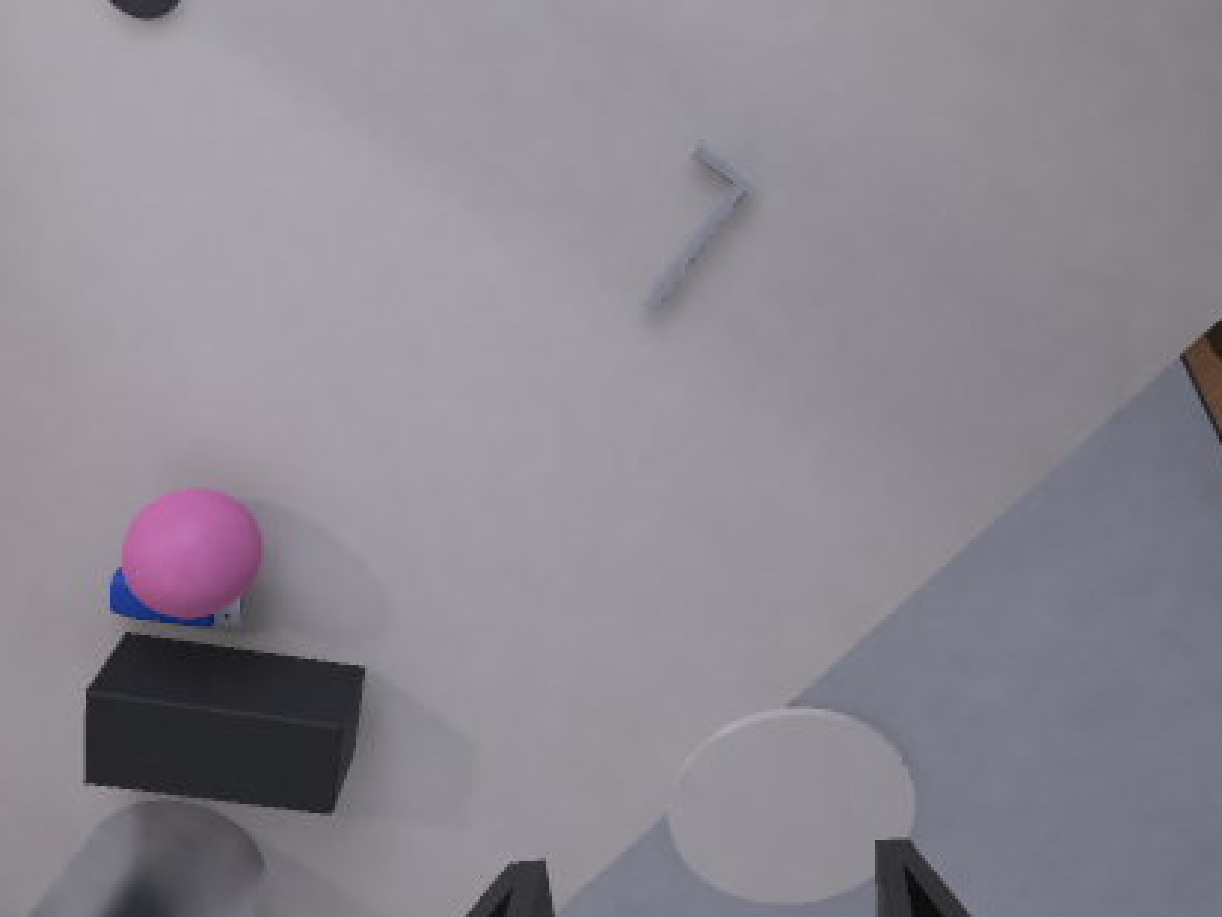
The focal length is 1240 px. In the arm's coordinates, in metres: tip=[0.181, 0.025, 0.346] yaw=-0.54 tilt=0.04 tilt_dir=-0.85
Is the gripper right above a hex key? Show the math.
Hex key: at (704, 224)
Where the gripper would land: (700, 209)
Gap right in the picture ~ 0.001 m
Gap up in the picture ~ -0.004 m
Picture right, in the arm's axes = (cos(yaw), sin(yaw)) = (cos(-0.54), sin(-0.54)) = (0.858, -0.514)
Picture up, in the arm's axes = (-sin(yaw), cos(yaw)) = (0.514, 0.858)
Move = gap right * picture right + gap up * picture up = 0.001 * (0.858, -0.514) + (-0.004) * (0.514, 0.858) = (-0.001, -0.004) m
Target = tip + move = (0.181, 0.025) + (-0.001, -0.004) = (0.180, 0.021) m
Distance to move = sqrt((-0.001)**2 + (-0.004)**2) = 0.004 m
Lined up (within 0.02 m)? 0.004 < 0.02, so yes
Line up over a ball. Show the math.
Ball: at (191, 553)
Where the gripper would land: (700, 209)
Gap right in the picture ~ -0.156 m
Gap up in the picture ~ -0.084 m
Picture right, in the arm's axes = (cos(yaw), sin(yaw)) = (cos(-0.54), sin(-0.54)) = (0.858, -0.514)
Picture up, in the arm's axes = (-sin(yaw), cos(yaw)) = (0.514, 0.858)
Move = gap right * picture right + gap up * picture up = -0.156 * (0.858, -0.514) + (-0.084) * (0.514, 0.858) = (-0.177, 0.008) m
Target = tip + move = (0.181, 0.025) + (-0.177, 0.008) = (0.004, 0.033) m
Distance to move = sqrt((-0.177)**2 + 0.008**2) = 0.177 m
Lined up before the move (within 0.02 m)? 0.177 >= 0.02, so no
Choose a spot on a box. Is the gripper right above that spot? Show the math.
Box: at (220, 725)
Where the gripper would land: (700, 209)
Gap right in the picture ~ -0.165 m
Gap up in the picture ~ -0.151 m
Picture right, in the arm's axes = (cos(yaw), sin(yaw)) = (cos(-0.54), sin(-0.54)) = (0.858, -0.514)
Picture up, in the arm's axes = (-sin(yaw), cos(yaw)) = (0.514, 0.858)
Move = gap right * picture right + gap up * picture up = -0.165 * (0.858, -0.514) + (-0.151) * (0.514, 0.858) = (-0.219, -0.045) m
Target = tip + move = (0.181, 0.025) + (-0.219, -0.045) = (-0.038, -0.020) m
Distance to move = sqrt((-0.219)**2 + (-0.045)**2) = 0.224 m
Lined up (within 0.02 m)? 0.224 >= 0.02, so no
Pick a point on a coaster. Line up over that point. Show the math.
Coaster: at (790, 805)
Where the gripper would land: (700, 209)
Gap right in the picture ~ 0.016 m
Gap up in the picture ~ -0.232 m
Picture right, in the arm's axes = (cos(yaw), sin(yaw)) = (cos(-0.54), sin(-0.54)) = (0.858, -0.514)
Picture up, in the arm's axes = (-sin(yaw), cos(yaw)) = (0.514, 0.858)
Move = gap right * picture right + gap up * picture up = 0.016 * (0.858, -0.514) + (-0.232) * (0.514, 0.858) = (-0.106, -0.207) m
Target = tip + move = (0.181, 0.025) + (-0.106, -0.207) = (0.075, -0.182) m
Distance to move = sqrt((-0.106)**2 + (-0.207)**2) = 0.233 m
Lined up before the move (within 0.02 m)? 0.233 >= 0.02, so no
